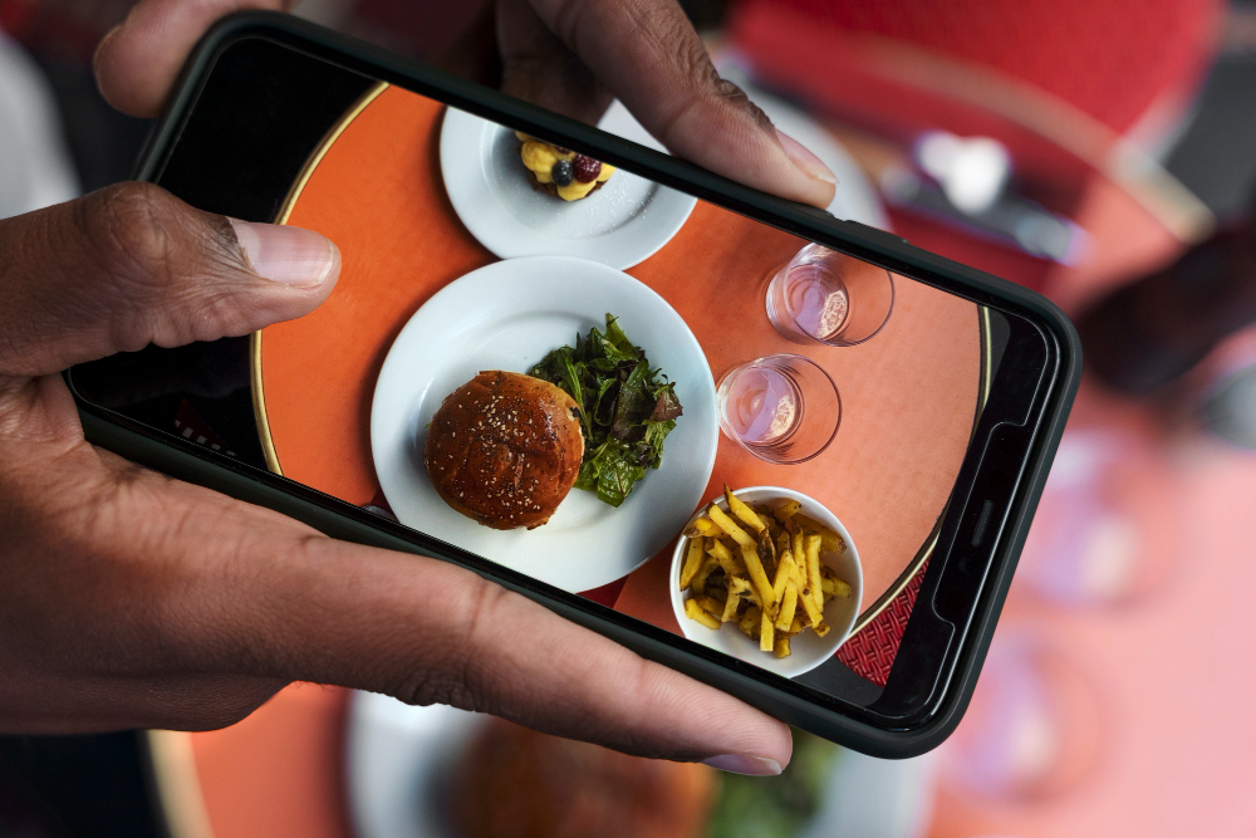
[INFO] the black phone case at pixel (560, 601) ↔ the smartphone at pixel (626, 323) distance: 1.7 in
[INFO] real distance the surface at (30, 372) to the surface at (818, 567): 4.9 in
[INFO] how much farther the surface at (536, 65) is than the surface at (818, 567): 2.3 in
